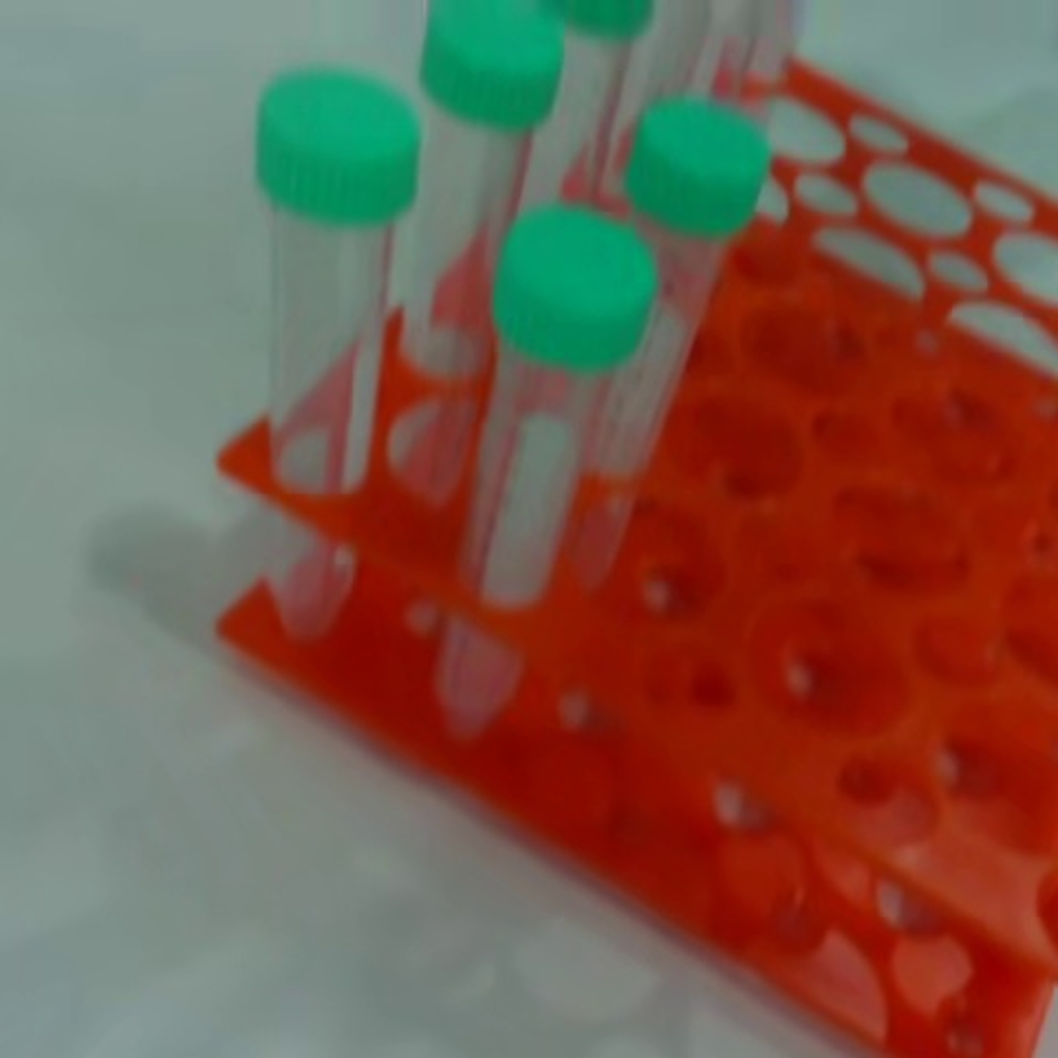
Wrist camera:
<question>How wide is the ribbed green cap at (x=576, y=285) from the gripper's point of view? [millimeters] A rough figure will do.</question>
<answer>18 millimeters.</answer>
